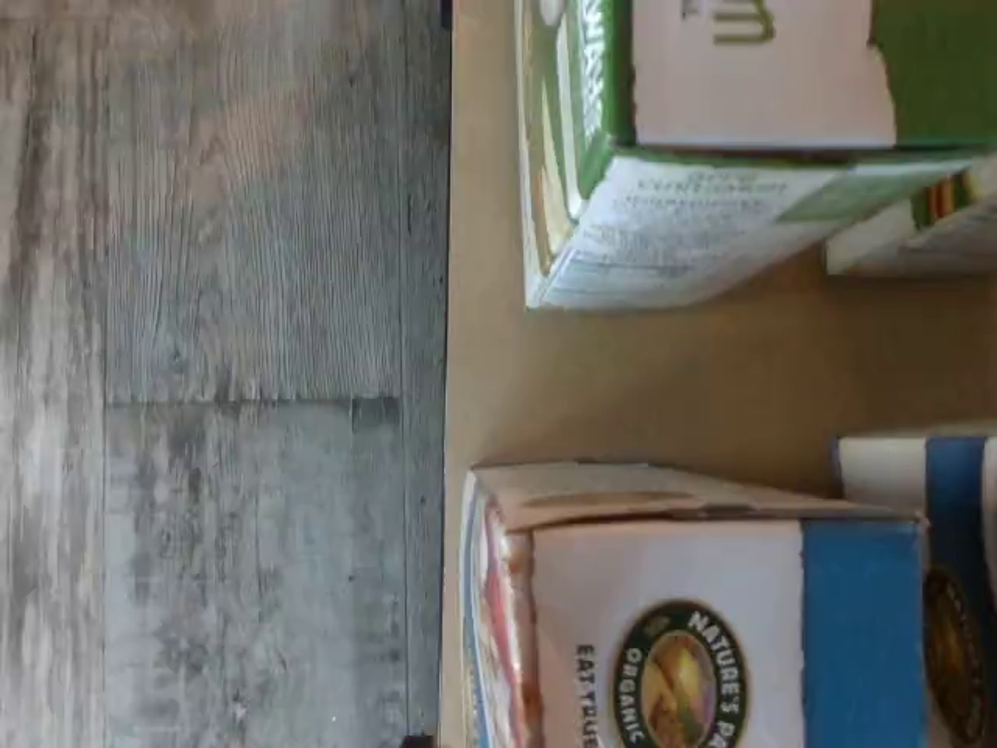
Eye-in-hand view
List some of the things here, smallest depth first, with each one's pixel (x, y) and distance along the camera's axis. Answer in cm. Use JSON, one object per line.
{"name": "white and blue box", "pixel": [603, 605], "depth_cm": 14.4}
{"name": "green and white box", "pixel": [673, 151], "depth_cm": 14.7}
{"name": "white and blue box", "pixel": [949, 476], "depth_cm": 25.7}
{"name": "green and white box", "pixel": [947, 228], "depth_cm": 26.4}

